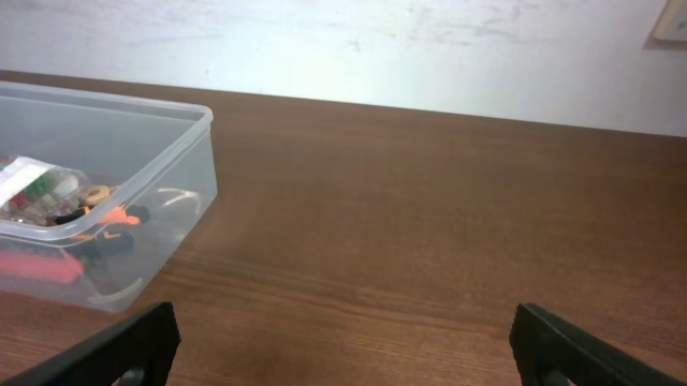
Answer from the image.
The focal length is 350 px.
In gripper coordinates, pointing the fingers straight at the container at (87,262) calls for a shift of 17 cm left and 7 cm down.
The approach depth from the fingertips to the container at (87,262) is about 12 cm.
